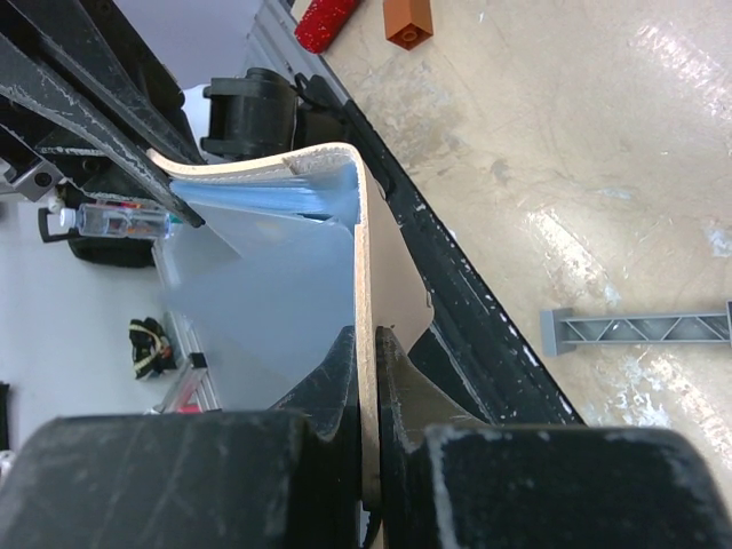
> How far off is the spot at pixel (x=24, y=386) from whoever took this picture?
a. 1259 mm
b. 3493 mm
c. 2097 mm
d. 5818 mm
c. 2097 mm
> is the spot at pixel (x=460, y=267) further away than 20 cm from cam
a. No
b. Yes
b. Yes
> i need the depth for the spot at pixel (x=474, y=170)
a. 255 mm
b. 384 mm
b. 384 mm
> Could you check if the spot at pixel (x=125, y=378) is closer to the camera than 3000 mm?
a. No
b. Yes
b. Yes
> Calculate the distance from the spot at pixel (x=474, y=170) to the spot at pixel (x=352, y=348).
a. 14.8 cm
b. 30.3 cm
b. 30.3 cm
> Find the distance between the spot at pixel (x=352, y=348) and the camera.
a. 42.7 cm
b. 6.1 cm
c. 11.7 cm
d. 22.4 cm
c. 11.7 cm
